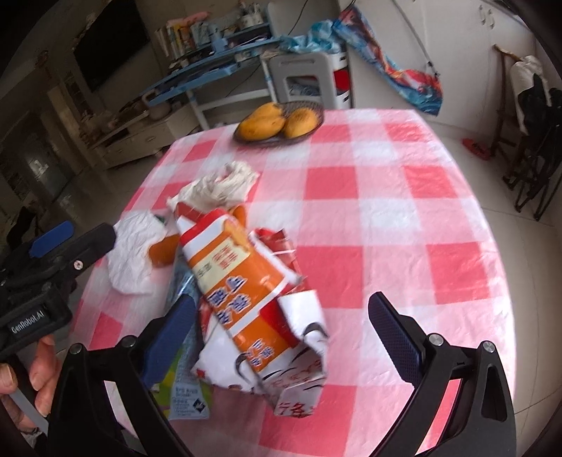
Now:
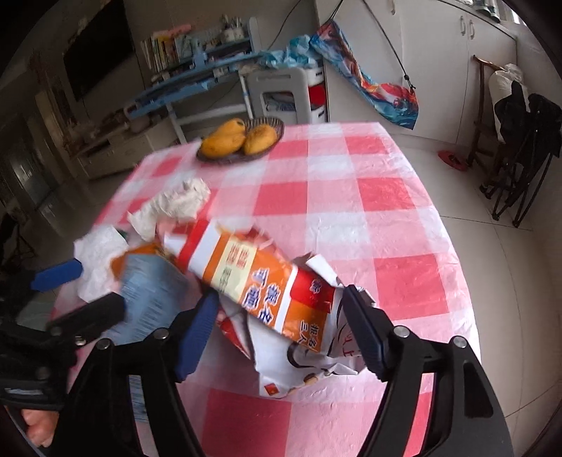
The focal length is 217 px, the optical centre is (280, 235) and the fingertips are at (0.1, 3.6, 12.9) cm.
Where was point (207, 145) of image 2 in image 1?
[246, 127]
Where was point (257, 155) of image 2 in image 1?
[299, 138]
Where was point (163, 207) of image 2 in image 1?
[207, 190]
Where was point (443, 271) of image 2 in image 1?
[485, 259]
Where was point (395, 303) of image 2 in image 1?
[446, 287]
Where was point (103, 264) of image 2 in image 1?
[140, 252]
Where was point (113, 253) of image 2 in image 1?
[151, 239]
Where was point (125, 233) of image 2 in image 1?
[162, 218]
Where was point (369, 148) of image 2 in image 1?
[409, 135]
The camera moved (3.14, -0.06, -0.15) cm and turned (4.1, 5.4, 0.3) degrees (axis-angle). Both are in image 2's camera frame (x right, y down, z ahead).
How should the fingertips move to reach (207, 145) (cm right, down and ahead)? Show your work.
Same point in image 1: (246, 127)
Lens distortion: too large to triangulate
Depth by eye: about 29.4 cm
Right of the camera: about -11.1 cm
Down from the camera: about -13.7 cm
From the fingertips = (right, down, depth) - fingertips = (-11.1, -13.7, 29.4) - (0.1, 3.6, 12.9) = (-11.2, -17.3, 16.5) cm
Would the fingertips close on that exact spot? no
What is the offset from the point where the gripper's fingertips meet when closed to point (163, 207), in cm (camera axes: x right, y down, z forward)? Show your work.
Same point in image 1: (207, 190)
Lens distortion: too large to triangulate
Depth by eye: about 20.7 cm
Right of the camera: about -12.6 cm
Down from the camera: about -3.1 cm
From the fingertips = (right, down, depth) - fingertips = (-12.6, -3.1, 20.7) - (0.1, 3.6, 12.9) = (-12.7, -6.7, 7.8) cm
Would the fingertips close on that exact spot? no
